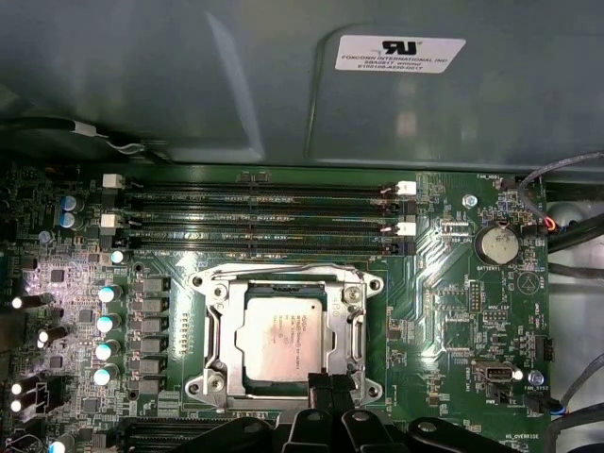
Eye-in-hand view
what is distance of point [463, 113] to the camera
132 millimetres.

I want to know how far point [104, 66] is from the camera.
110 millimetres.

Give me the depth of point [453, 205].
204 millimetres.

From where this photo was taken, how far away is point [526, 101]?
121 millimetres.

Which is farther from the spot the photo was taken from, point [109, 327] or point [461, 75]?
Point [109, 327].

How far from the camera would you say point [481, 81] is?
108 millimetres.

